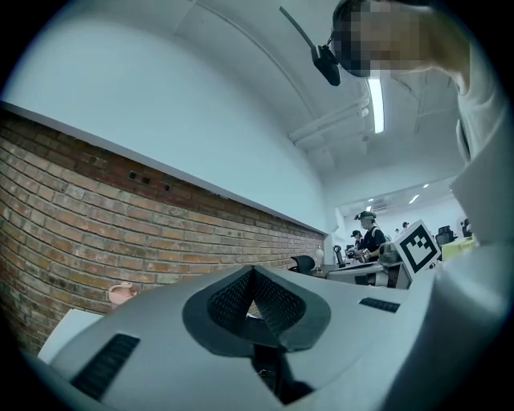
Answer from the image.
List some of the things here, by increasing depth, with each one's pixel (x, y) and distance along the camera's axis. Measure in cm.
1. black office chair: [305, 263]; 103.8 cm
2. white vase: [319, 254]; 171.2 cm

